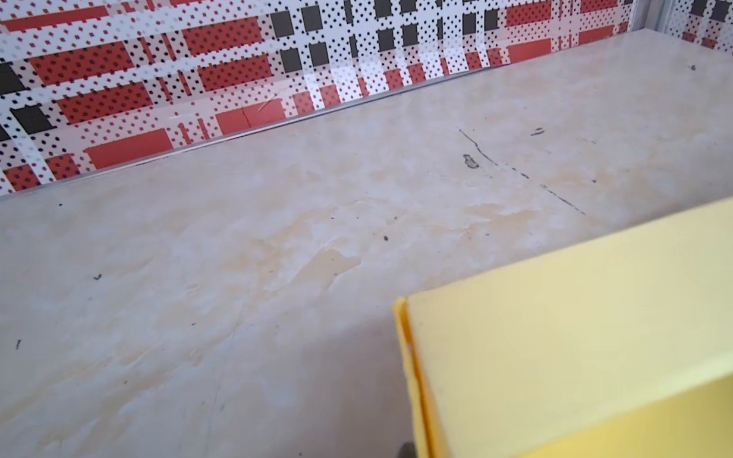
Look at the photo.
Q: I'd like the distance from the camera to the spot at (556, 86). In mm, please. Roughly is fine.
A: about 400 mm
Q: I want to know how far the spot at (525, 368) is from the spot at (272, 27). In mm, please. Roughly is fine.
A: about 430 mm
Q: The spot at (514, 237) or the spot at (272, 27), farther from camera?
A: the spot at (272, 27)
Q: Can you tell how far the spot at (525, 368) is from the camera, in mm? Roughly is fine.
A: about 76 mm
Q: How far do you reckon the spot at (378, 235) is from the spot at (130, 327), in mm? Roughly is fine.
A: about 147 mm
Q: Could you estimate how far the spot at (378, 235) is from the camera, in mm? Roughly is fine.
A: about 271 mm
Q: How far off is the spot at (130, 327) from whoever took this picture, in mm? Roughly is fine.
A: about 249 mm
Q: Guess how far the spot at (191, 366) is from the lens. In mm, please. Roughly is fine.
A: about 222 mm
